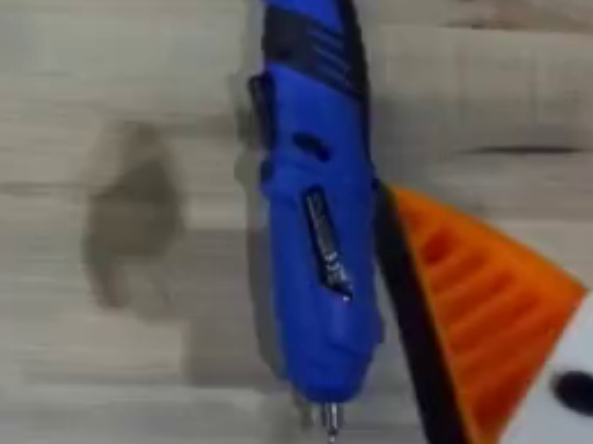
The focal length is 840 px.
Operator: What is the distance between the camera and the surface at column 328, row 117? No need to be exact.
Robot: Roughly 38 cm.
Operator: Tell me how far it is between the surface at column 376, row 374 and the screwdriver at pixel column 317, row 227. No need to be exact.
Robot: They're about 9 cm apart.
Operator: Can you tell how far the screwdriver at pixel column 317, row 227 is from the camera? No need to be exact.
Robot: The camera is 38 cm from the screwdriver at pixel column 317, row 227.
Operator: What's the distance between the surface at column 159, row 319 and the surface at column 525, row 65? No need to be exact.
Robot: It comes to 22 cm.
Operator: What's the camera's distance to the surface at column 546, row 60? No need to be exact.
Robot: Its depth is about 44 cm.
